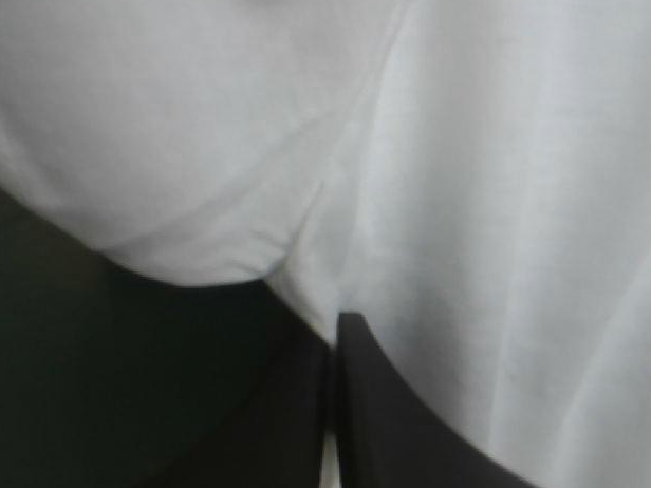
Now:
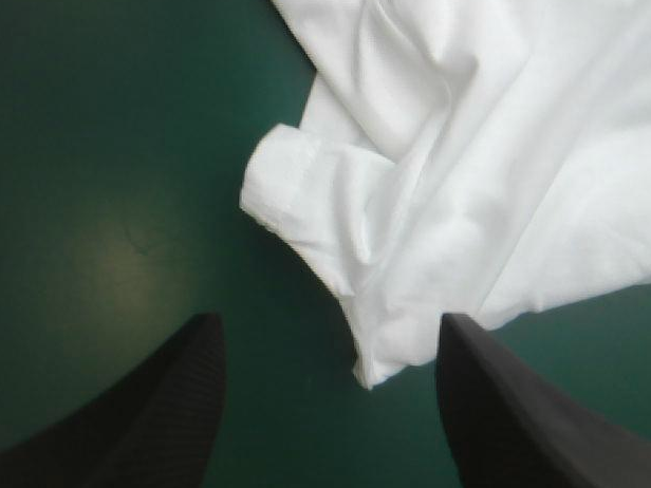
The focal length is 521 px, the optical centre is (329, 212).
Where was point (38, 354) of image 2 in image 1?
out of view
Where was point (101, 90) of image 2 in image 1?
out of view
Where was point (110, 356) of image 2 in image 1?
out of view
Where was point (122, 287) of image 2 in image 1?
out of view
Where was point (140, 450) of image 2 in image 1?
on the gripper
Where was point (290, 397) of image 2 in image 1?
out of view
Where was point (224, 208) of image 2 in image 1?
out of view
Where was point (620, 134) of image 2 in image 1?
out of view
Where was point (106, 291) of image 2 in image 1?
out of view
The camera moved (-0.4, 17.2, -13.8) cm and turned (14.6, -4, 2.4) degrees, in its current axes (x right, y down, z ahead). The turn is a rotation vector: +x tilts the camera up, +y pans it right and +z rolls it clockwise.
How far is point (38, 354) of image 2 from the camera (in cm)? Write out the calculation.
Match in image 1: out of view, so can't triangulate
Depth by eye ≈ 26.3 cm
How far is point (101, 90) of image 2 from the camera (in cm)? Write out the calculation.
Match in image 1: out of view, so can't triangulate
Depth by eye ≈ 25.5 cm
